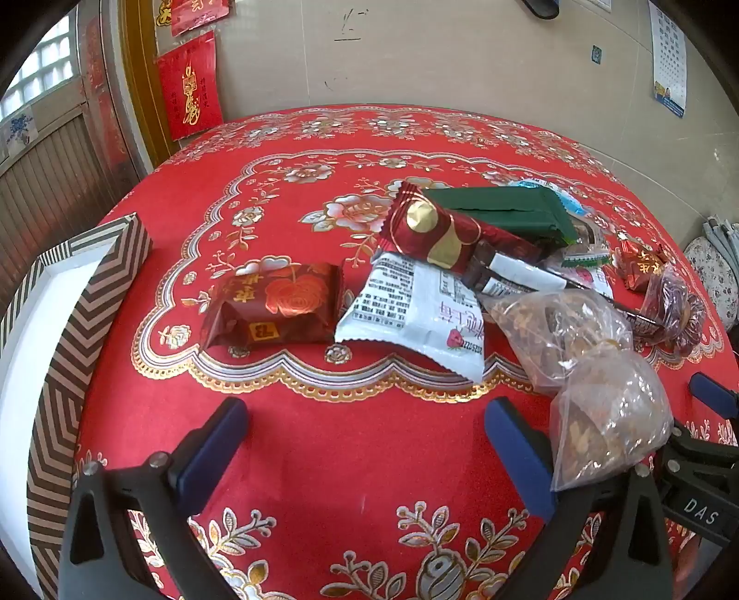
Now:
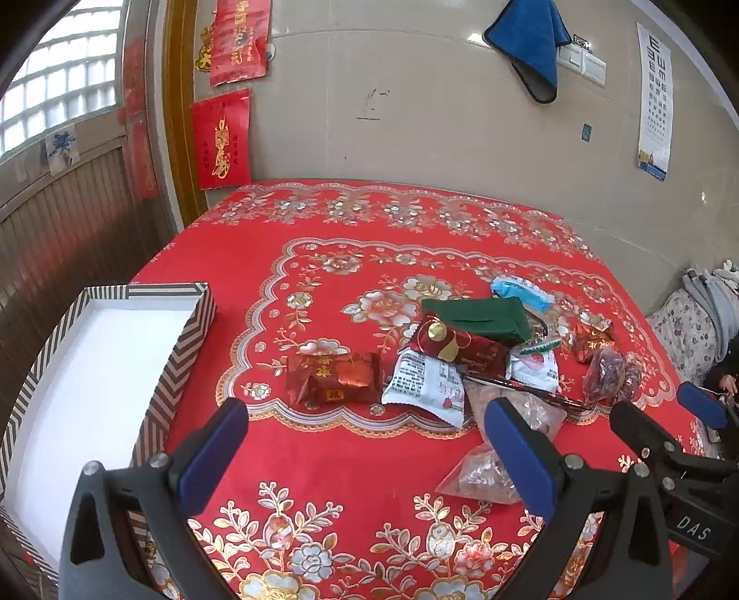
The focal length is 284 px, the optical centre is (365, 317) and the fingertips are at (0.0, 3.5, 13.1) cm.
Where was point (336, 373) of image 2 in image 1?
[264, 295]
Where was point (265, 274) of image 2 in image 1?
[215, 198]
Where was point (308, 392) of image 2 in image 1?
[223, 327]
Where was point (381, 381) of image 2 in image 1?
[340, 304]
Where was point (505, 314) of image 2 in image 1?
[536, 203]
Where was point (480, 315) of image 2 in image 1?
[497, 202]
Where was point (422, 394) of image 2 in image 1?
[409, 323]
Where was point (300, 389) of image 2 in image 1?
[212, 324]
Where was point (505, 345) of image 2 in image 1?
[538, 246]
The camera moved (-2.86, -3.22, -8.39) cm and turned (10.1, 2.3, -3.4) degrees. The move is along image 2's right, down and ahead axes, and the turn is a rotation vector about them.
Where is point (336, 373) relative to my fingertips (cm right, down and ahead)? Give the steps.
Match in image 1: (264, 295)
Lens distortion: small
With the camera's turn undone = (264, 295) rotated by (-10.1, -2.3, 3.4) degrees = (251, 339)
Shift in x = 251 - 336 = -85 px
Pixels from centre = 251 - 365 = -114 px
Depth = (focal length * move right - pixels from centre * move ahead) / shift = (284 * (-2.86) - (-114) * (-8.39)) / (-85) = (-812.24 - 956.46) / (-85) = -1768.7 / (-85) = 20.8 cm
Right of the camera = (x - centre x) * depth / focal length = (336 - 365) * 20.8 / 284 = -2.1 cm
Down from the camera = (y - centre y) * depth / focal length = (373 - 317) * 20.8 / 284 = 4.1 cm
Offset = (right, down, depth) - fingertips = (-2.1, 4.1, 20.8) - (0.0, 3.5, 13.1) = (-2.1, 0.6, 7.7) cm
Between the fingers? no
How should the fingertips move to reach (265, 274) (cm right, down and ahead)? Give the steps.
Match in image 1: (215, 198)
Lens distortion: too large to triangulate
Estimated depth: about 32.9 cm
Right of the camera: about -12.2 cm
Down from the camera: about -5.3 cm
Offset = (right, down, depth) - fingertips = (-12.2, -5.3, 32.9) - (0.0, 3.5, 13.1) = (-12.2, -8.8, 19.8) cm
Between the fingers? no
